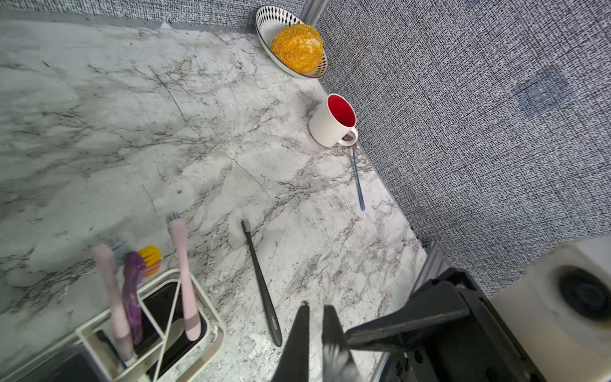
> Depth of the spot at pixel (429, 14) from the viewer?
Maybe 45.9 cm.
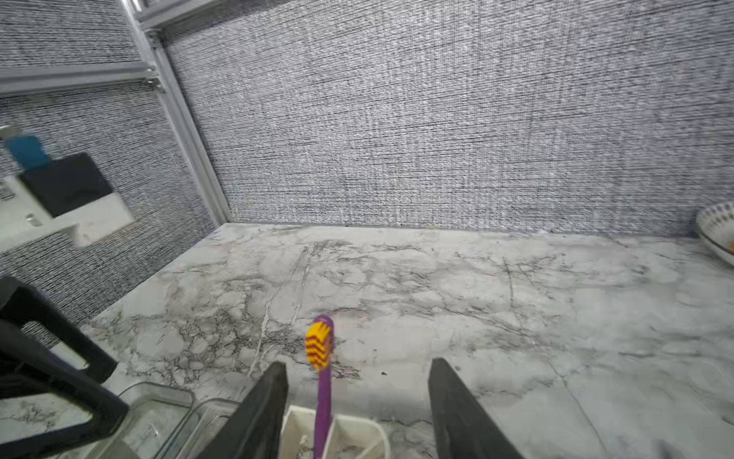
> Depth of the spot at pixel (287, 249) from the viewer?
Maybe 62.4 cm.
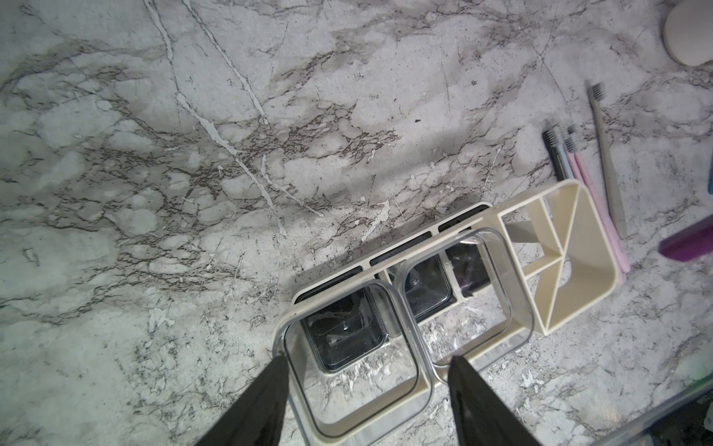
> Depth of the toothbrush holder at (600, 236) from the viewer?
Maybe 17.3 cm.
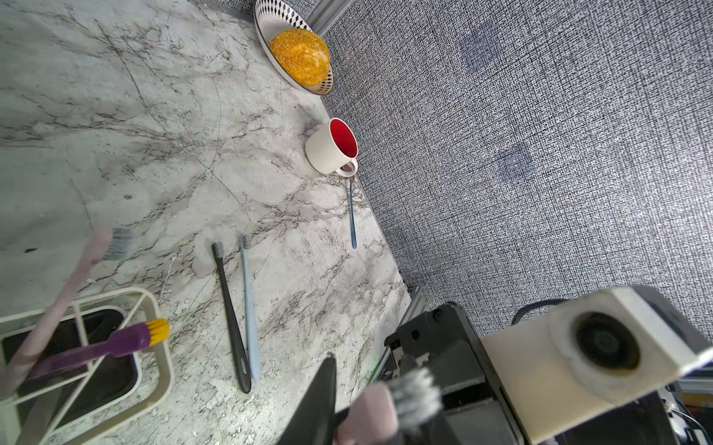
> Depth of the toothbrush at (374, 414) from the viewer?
Maybe 6.5 cm.
